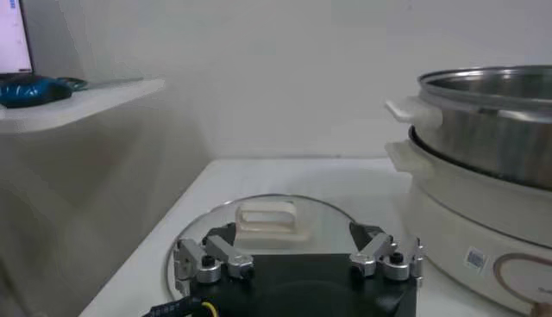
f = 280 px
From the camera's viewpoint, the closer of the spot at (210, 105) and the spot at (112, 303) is the spot at (112, 303).
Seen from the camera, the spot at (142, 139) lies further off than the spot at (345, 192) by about 205 millimetres.
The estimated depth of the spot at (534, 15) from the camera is 543 millimetres.
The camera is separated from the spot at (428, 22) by 568 millimetres.
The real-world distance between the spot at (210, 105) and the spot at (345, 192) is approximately 380 millimetres.
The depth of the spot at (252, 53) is 631 millimetres.
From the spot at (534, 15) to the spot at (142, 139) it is 901 millimetres.
